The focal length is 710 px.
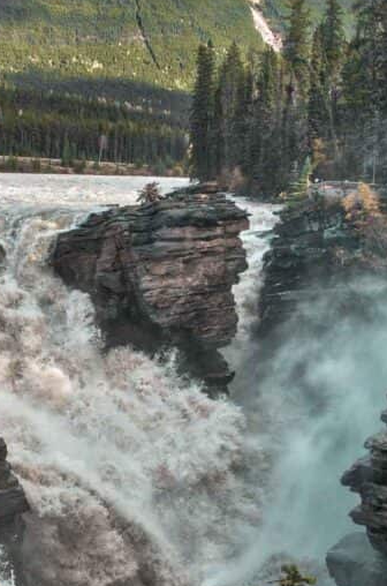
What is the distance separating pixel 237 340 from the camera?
34.2m

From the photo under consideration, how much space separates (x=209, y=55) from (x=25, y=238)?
52.7 metres

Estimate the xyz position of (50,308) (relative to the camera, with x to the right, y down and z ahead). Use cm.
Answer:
(-607, 66, 2933)

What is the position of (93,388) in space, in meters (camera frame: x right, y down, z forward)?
(-3.84, 3.66, 26.79)

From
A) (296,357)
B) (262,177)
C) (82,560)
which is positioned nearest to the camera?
(82,560)

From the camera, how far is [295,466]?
27097mm

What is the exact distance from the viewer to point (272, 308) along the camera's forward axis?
35294mm

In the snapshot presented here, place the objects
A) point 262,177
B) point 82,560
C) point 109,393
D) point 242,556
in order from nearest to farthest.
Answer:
point 82,560 → point 242,556 → point 109,393 → point 262,177

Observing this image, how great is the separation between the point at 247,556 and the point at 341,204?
23591mm

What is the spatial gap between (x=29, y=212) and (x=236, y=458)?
16653 mm

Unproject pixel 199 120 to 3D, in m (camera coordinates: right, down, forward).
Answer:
(0.52, -17.91, 74.85)

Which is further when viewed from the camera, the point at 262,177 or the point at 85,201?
the point at 262,177

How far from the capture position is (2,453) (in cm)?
1824

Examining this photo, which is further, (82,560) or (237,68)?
(237,68)

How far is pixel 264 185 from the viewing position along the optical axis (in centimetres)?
5917

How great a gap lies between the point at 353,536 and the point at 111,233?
54.2 feet

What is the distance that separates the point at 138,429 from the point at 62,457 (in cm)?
482

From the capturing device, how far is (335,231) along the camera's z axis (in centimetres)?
3839

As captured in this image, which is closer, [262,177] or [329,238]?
[329,238]

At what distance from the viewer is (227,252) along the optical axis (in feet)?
107

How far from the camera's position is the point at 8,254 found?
30.7m

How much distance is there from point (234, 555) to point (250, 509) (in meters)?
2.63

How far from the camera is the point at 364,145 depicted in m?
54.6
